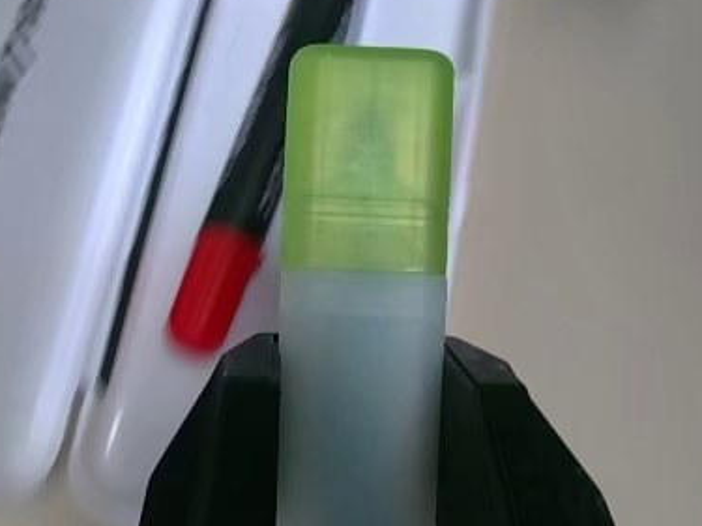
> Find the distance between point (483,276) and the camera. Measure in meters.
Looks like 0.210 meters.
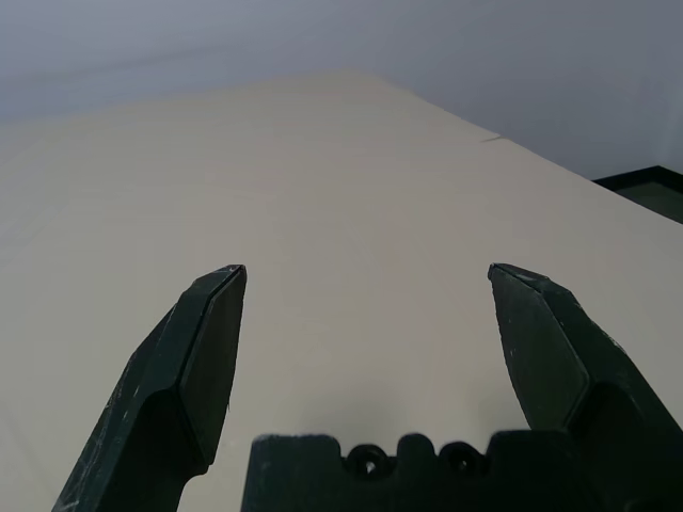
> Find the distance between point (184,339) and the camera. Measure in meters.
Looks like 0.085 meters.
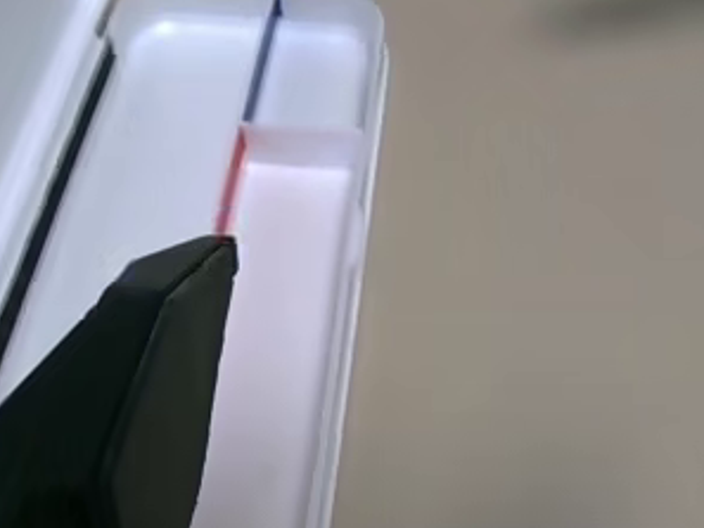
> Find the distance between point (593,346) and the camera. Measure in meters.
Looks like 0.235 meters.
